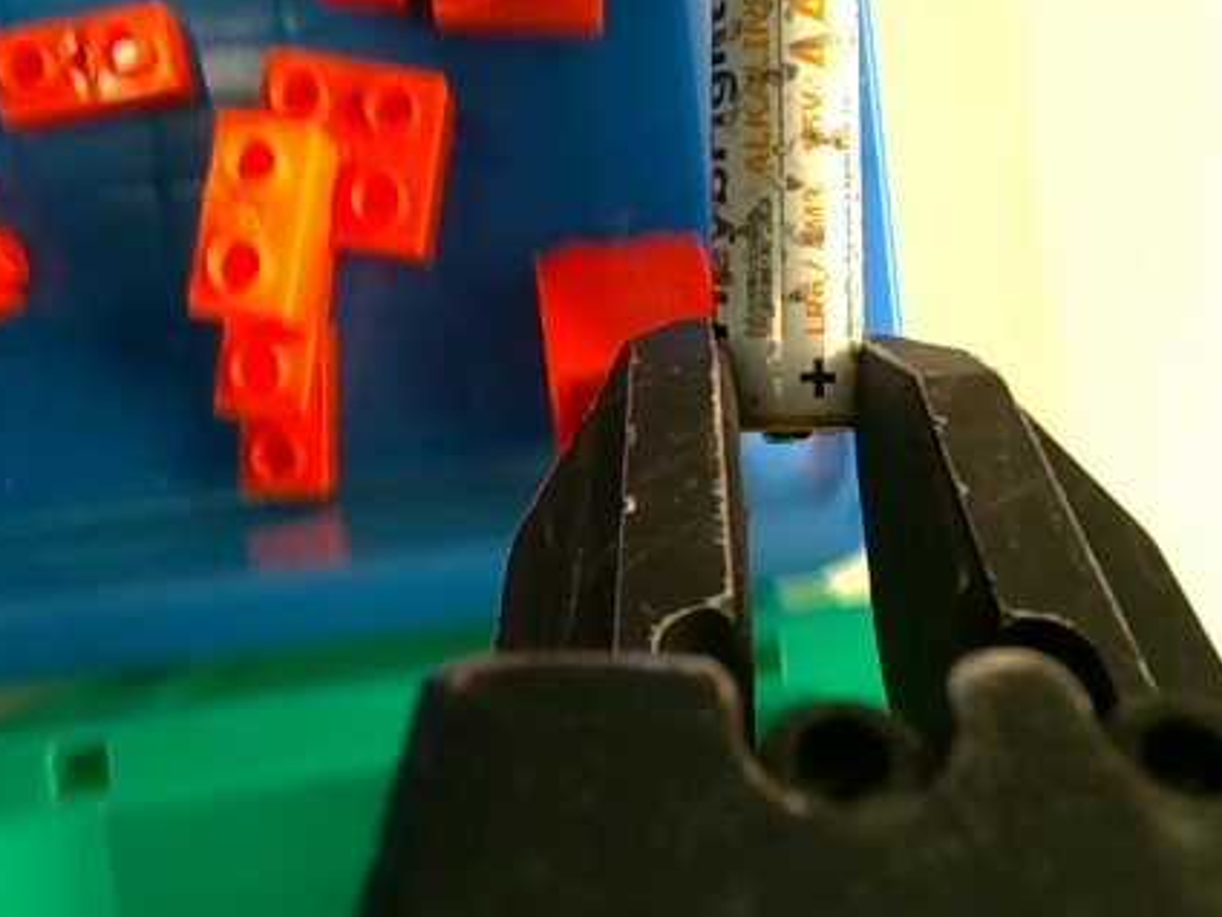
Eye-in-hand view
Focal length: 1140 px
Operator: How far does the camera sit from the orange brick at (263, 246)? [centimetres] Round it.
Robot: 18 centimetres.
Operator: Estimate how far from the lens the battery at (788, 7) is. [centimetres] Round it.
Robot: 11 centimetres.
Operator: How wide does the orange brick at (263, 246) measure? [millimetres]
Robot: 19 millimetres.
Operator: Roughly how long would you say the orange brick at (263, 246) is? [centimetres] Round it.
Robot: 3 centimetres.
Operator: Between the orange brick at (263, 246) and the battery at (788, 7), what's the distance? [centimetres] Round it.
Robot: 10 centimetres.
